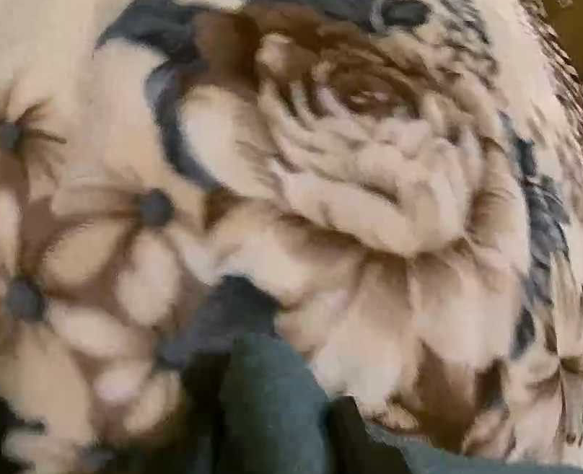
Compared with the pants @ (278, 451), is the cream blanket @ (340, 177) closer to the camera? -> No
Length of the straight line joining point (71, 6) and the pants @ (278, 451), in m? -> 0.173 m
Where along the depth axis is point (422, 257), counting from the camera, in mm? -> 198 mm
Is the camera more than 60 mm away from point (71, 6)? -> Yes
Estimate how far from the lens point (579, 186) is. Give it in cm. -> 36.5 cm
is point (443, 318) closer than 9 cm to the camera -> No
